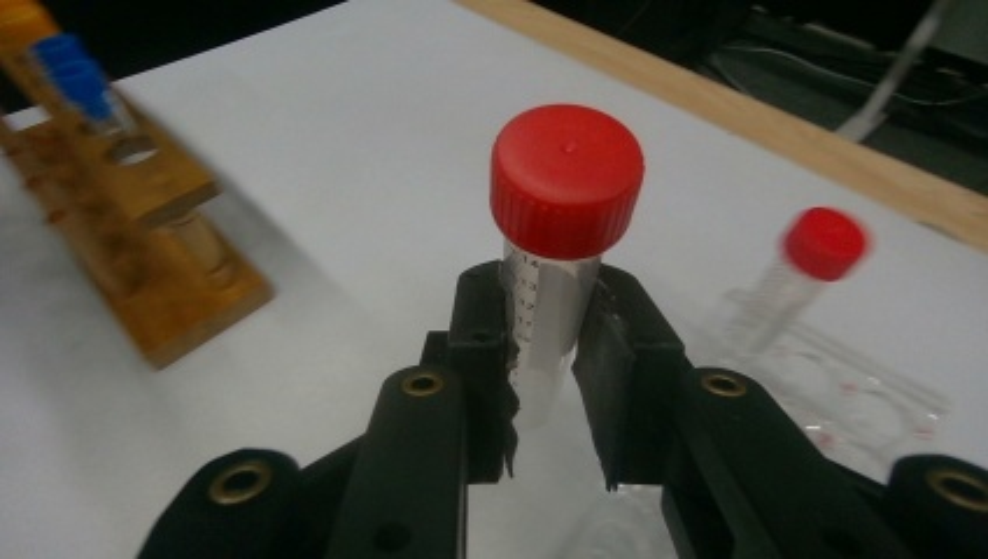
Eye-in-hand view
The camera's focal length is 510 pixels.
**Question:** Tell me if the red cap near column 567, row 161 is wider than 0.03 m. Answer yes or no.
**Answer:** No

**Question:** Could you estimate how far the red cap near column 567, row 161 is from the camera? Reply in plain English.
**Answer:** The z-distance from the camera to the red cap near column 567, row 161 is 0.057 m.

